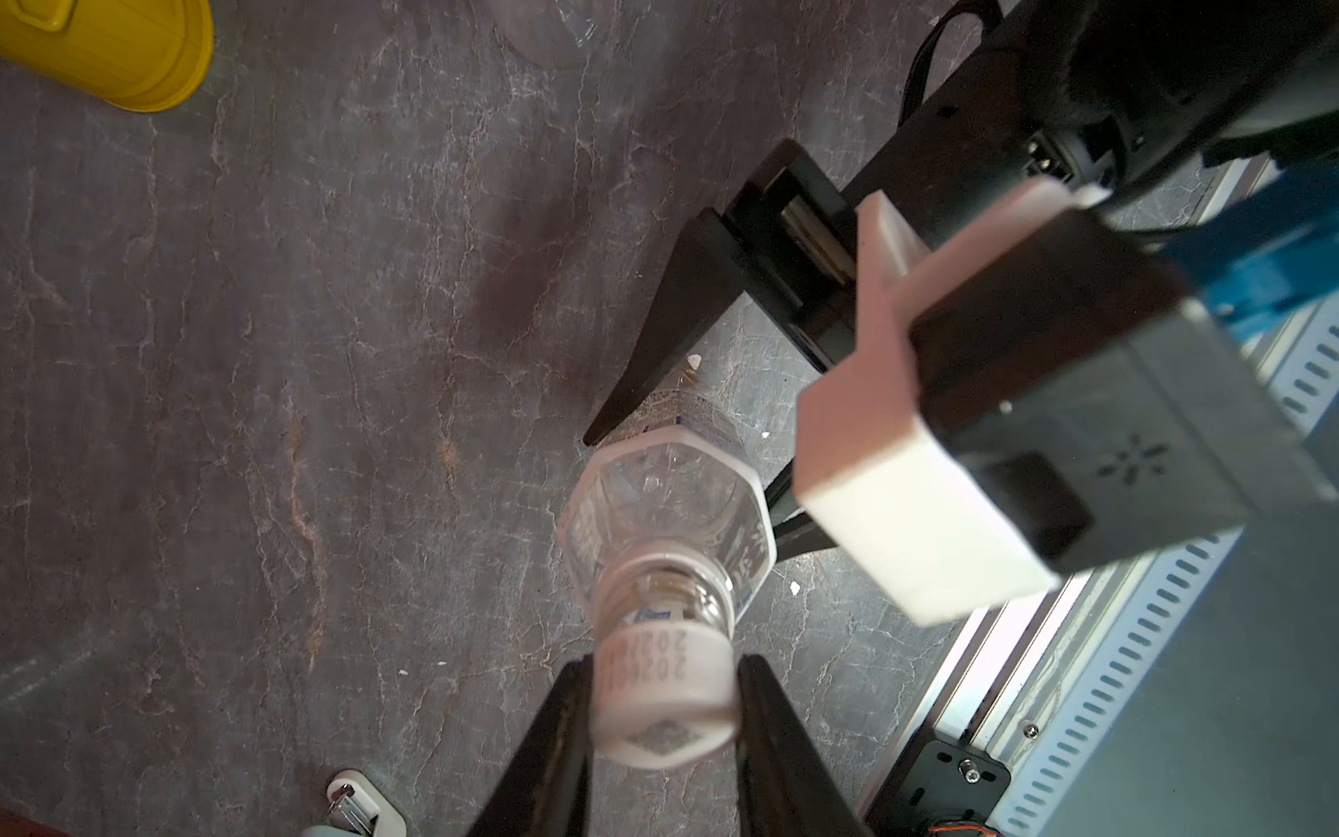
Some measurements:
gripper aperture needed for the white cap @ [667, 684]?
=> approx. 25 millimeters
